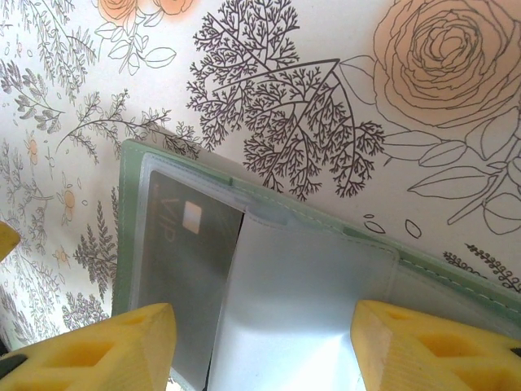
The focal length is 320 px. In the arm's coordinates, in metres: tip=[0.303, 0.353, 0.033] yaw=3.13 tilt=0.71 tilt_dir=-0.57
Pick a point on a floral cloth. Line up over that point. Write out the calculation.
Floral cloth: pixel (378, 116)
Where the gripper would land: (271, 313)
Gap right in the picture ≈ 0.026 m
Gap up in the picture ≈ 0.057 m
Picture right, in the arm's axes = (cos(yaw), sin(yaw)) = (cos(3.13), sin(3.13)) = (-1.000, 0.012)
Picture up, in the arm's axes = (-sin(yaw), cos(yaw)) = (-0.012, -1.000)
Move = gap right × picture right + gap up × picture up = 0.026 × (-1.000, 0.012) + 0.057 × (-0.012, -1.000) = (-0.027, -0.057) m
Target = tip + move = (0.303, 0.353) + (-0.027, -0.057) = (0.276, 0.296) m
Distance to move = √((-0.027)² + (-0.057)²) = 0.063 m
Lined up to begin with (within 0.02 m)? 0.063 ≥ 0.02, so no
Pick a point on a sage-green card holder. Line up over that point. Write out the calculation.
Sage-green card holder: pixel (263, 276)
Where the gripper would land: (271, 313)
Gap right in the picture ≈ -0.002 m
Gap up in the picture ≈ 0.011 m
Picture right, in the arm's axes = (cos(yaw), sin(yaw)) = (cos(3.13), sin(3.13)) = (-1.000, 0.012)
Picture up, in the arm's axes = (-sin(yaw), cos(yaw)) = (-0.012, -1.000)
Move = gap right × picture right + gap up × picture up = -0.002 × (-1.000, 0.012) + 0.011 × (-0.012, -1.000) = (0.002, -0.011) m
Target = tip + move = (0.303, 0.353) + (0.002, -0.011) = (0.305, 0.342) m
Distance to move = √(0.002² + (-0.011)²) = 0.011 m
Lined up to begin with (within 0.02 m)? 0.011 < 0.02, so yes
